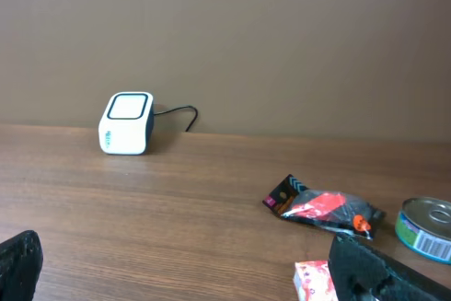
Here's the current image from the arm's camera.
How far should I advance the hand so its fingertips are level with the can (meters)?
0.179 m.
Tell me whether the can is left or right of the end effector.
Right.
